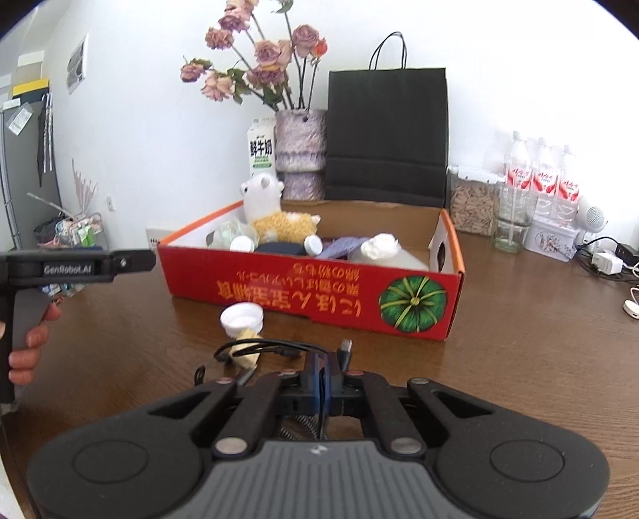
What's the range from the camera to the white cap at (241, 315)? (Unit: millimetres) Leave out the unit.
276

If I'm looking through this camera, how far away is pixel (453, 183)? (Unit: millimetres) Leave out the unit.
504

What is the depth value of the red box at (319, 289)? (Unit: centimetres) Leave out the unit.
26.7

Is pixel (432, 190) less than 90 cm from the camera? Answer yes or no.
yes

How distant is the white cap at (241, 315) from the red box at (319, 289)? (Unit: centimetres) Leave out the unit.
7.9

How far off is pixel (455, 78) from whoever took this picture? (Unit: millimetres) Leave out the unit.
474

